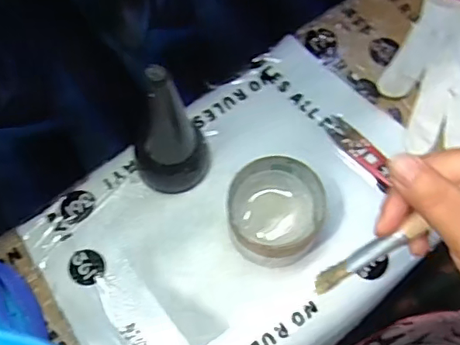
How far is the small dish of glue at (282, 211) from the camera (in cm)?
47.9
